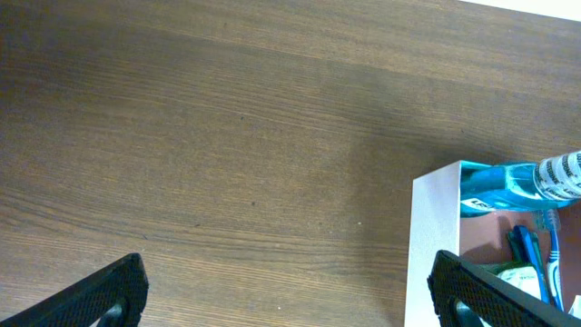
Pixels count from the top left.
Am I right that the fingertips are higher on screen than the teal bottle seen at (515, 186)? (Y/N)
N
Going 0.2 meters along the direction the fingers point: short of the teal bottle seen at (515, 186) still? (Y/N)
N
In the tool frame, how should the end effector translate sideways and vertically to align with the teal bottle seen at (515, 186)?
0.179 meters to the right / 0.046 meters down
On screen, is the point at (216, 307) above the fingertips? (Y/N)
N
